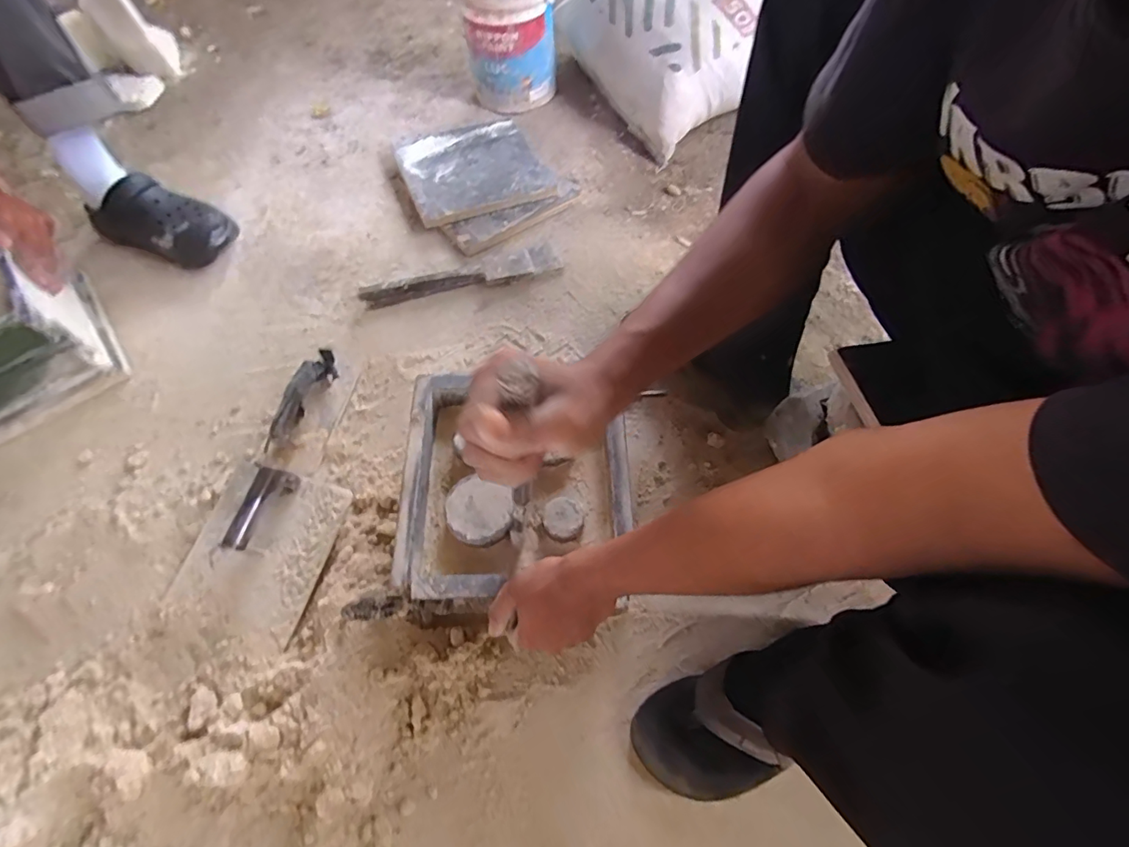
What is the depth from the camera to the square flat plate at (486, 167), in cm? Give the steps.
Edge pixels: (416, 211), (554, 173)
Physical size parallel to the image plane ≈ 26.8 cm
Apparent size = sqrt((554 - 416)^2 + (211 - 173)^2) = 143 px
Focal length ≈ 480 px
Depth = focal length * physical size / apparent size = 480 * 26.8 / 143 = 90.0 cm
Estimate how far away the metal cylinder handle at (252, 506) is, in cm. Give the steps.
Edge pixels: (273, 468), (231, 549)
Physical size parallel to the image plane ≈ 10.4 cm
Apparent size = sqrt((273 - 231)^2 + (549 - 468)^2) = 91 px
Depth = focal length * physical size / apparent size = 480 * 10.4 / 91 = 54.9 cm
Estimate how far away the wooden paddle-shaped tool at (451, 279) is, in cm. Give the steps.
Edge pixels: (365, 302), (556, 254)
Physical size parallel to the image plane ≈ 32.3 cm
Apparent size = sqrt((556 - 365)^2 + (302 - 254)^2) = 197 px
Depth = focal length * physical size / apparent size = 480 * 32.3 / 197 = 78.7 cm
